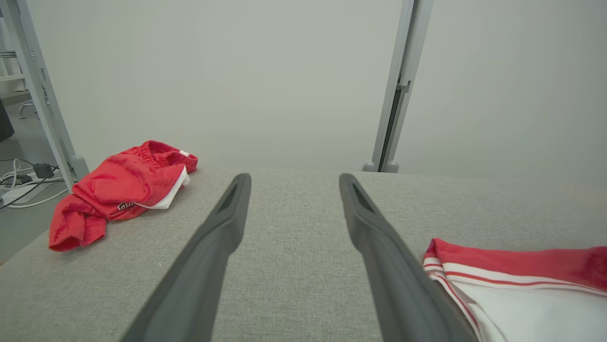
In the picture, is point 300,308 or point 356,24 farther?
point 356,24

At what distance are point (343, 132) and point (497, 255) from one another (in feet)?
1.794

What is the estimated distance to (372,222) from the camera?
0.078 metres

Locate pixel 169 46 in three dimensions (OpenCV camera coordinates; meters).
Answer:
(-0.372, -0.343, 0.614)

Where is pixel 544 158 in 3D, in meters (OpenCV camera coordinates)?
(0.845, -0.044, 0.786)

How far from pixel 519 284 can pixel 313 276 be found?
199 millimetres

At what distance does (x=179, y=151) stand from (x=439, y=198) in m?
0.462

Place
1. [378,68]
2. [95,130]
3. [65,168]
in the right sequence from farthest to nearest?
[65,168] → [95,130] → [378,68]

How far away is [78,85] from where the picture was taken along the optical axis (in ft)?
2.143

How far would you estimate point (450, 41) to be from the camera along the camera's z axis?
62.4 cm

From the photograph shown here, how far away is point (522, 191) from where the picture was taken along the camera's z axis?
0.413 metres

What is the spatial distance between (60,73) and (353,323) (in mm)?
977

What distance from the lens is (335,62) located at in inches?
25.33

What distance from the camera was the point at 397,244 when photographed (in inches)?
2.78

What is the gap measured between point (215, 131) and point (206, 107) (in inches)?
3.02

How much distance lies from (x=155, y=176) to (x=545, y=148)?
1.133 m

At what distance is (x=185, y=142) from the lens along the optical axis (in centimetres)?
74.7

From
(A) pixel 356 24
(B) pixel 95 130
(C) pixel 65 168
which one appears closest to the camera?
(A) pixel 356 24

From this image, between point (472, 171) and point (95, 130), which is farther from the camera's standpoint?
point (472, 171)

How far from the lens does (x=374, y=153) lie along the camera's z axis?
0.782m

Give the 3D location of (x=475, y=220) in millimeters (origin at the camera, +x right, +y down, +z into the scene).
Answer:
(238, 69, 321)

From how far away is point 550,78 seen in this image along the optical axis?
65.9 centimetres

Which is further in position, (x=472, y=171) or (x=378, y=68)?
(x=472, y=171)
